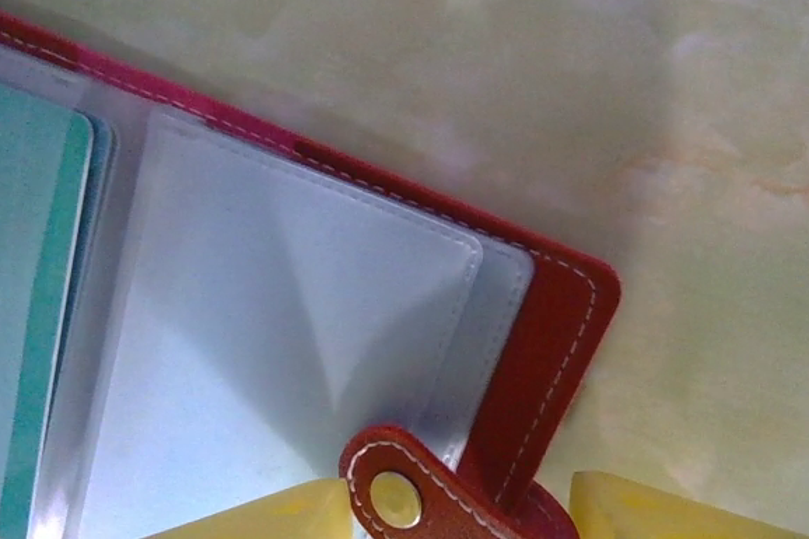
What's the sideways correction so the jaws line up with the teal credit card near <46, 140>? Approximately 6.8 centimetres to the left.
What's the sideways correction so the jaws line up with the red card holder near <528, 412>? Approximately 1.1 centimetres to the right.
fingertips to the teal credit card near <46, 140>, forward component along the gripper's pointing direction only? The teal credit card near <46, 140> is 2.1 centimetres ahead.
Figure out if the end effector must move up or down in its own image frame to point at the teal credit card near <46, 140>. Move up in the image.
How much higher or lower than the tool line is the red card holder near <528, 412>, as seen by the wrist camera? 1.7 centimetres up relative to the gripper axis.
